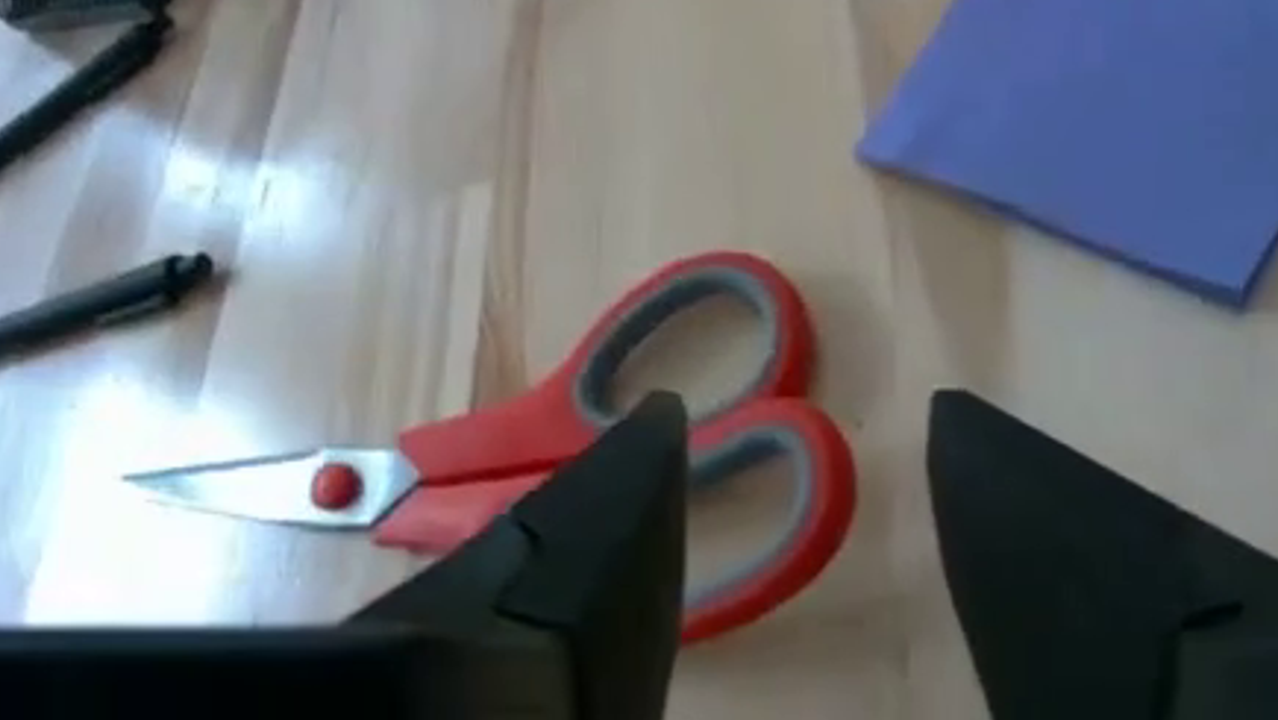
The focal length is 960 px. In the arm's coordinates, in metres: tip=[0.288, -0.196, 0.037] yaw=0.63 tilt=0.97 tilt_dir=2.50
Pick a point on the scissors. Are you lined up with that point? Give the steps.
Scissors: pixel (424, 489)
Going straight down, the gripper lands at: (911, 535)
Gap right in the image ≈ -0.093 m
Gap up in the image ≈ 0.020 m
Image right, in the arm's axes = (cos(yaw), sin(yaw)) = (cos(0.63), sin(0.63)) = (0.808, 0.589)
Image up, in the arm's axes = (-sin(yaw), cos(yaw)) = (-0.589, 0.808)
Move = gap right × image right + gap up × image up = -0.093 × (0.808, 0.589) + 0.020 × (-0.589, 0.808) = (-0.087, -0.039) m
New position = tip + move = (0.288, -0.196) + (-0.087, -0.039) = (0.201, -0.235) m
Length of the move = √((-0.087)² + (-0.039)²) = 0.095 m
Lined up (within 0.02 m)? 0.095 ≥ 0.02, so no
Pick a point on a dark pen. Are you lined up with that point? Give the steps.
Dark pen: pixel (130, 51)
Going straight down, the gripper lands at: (911, 535)
Gap right in the image ≈ -0.251 m
Gap up in the image ≈ 0.195 m
Image right, in the arm's axes = (cos(yaw), sin(yaw)) = (cos(0.63), sin(0.63)) = (0.808, 0.589)
Image up, in the arm's axes = (-sin(yaw), cos(yaw)) = (-0.589, 0.808)
Move = gap right × image right + gap up × image up = -0.251 × (0.808, 0.589) + 0.195 × (-0.589, 0.808) = (-0.318, 0.010) m
New position = tip + move = (0.288, -0.196) + (-0.318, 0.010) = (-0.030, -0.186) m
Length of the move = √((-0.318)² + 0.010²) = 0.318 m
Lined up (within 0.02 m)? 0.318 ≥ 0.02, so no
